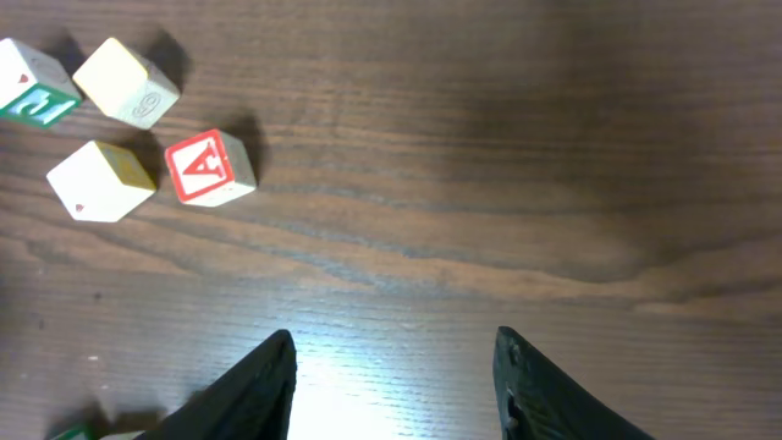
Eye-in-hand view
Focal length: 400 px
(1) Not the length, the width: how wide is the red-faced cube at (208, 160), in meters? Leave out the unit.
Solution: 0.039
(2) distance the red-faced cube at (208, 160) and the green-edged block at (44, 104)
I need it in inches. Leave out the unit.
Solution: 4.3
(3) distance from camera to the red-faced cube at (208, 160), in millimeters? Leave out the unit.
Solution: 197
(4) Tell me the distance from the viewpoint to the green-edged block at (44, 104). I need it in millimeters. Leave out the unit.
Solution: 219
